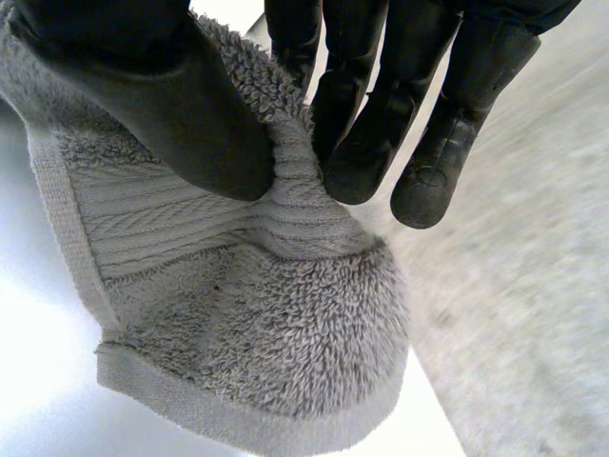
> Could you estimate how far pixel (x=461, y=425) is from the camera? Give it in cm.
I'd estimate 55.2 cm.
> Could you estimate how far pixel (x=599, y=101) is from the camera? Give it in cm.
I'd estimate 49.4 cm.
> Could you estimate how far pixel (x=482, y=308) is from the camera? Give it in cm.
I'd estimate 55.2 cm.
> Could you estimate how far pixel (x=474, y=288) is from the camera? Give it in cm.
I'd estimate 56.2 cm.
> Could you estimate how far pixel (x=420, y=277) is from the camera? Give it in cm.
I'd estimate 61.3 cm.
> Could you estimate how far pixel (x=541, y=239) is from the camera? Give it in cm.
I'd estimate 51.7 cm.
